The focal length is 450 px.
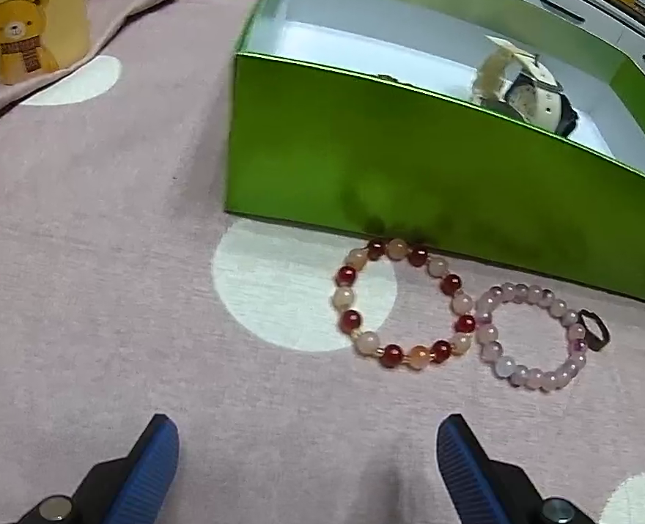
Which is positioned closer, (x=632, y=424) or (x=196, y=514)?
(x=196, y=514)

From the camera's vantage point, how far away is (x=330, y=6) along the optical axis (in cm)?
29.4

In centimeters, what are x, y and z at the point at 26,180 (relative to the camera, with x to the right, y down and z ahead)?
(-13.7, -4.1, 17.6)

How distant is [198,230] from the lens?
0.583 feet

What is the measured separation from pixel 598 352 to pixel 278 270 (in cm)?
15.5

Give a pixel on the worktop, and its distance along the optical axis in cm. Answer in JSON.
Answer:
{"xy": [13, 293], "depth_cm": 14.3}

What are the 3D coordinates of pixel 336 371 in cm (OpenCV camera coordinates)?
(0.5, 3.8, 15.4)

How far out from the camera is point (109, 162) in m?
0.191

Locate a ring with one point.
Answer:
(594, 328)

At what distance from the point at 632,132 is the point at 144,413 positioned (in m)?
0.370

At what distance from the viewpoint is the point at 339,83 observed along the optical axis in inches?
5.22

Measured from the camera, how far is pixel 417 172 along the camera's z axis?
160mm

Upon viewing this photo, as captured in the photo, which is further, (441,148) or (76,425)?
(441,148)

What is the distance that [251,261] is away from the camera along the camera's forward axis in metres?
0.174

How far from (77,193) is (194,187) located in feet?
0.177

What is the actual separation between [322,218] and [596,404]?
148 millimetres

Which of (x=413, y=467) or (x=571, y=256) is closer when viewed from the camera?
(x=413, y=467)

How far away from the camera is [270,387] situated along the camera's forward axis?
0.478ft

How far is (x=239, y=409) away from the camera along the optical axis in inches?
5.47

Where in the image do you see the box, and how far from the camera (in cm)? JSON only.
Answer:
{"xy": [453, 176], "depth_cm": 16.0}
